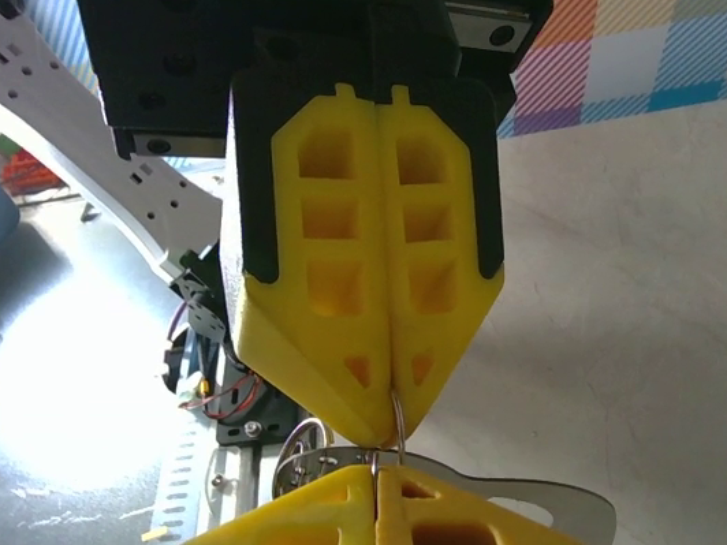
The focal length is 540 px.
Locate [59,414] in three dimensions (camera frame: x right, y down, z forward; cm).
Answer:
(-29.2, 13.7, 50.8)

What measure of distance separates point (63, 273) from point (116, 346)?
154 mm

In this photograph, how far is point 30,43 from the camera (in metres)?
0.357

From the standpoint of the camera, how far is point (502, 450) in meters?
0.411

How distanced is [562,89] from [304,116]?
671 millimetres

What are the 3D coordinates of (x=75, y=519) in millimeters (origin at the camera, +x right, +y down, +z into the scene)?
(-239, 205, 434)

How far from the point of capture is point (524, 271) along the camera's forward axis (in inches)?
20.56

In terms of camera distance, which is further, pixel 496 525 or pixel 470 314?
pixel 470 314

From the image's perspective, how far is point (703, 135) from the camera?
601 millimetres

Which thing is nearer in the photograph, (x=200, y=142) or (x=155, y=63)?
(x=155, y=63)

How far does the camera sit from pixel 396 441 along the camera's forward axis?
0.319ft

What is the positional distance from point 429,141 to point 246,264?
0.136 ft

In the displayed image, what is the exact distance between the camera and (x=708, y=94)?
69.8 centimetres

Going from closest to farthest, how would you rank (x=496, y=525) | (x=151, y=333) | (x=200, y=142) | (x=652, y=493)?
(x=496, y=525) < (x=200, y=142) < (x=652, y=493) < (x=151, y=333)

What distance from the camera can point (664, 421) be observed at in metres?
0.403

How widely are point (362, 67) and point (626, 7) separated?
2.088 ft

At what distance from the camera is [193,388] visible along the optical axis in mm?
489

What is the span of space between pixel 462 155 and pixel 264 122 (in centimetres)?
3.8

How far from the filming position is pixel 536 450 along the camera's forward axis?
407 mm

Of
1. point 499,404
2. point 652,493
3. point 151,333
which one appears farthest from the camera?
point 151,333

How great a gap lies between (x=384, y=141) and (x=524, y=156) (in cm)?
57.5

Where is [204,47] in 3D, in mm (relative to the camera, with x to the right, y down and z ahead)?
(-32, -45, 109)

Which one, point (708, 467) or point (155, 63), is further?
point (708, 467)
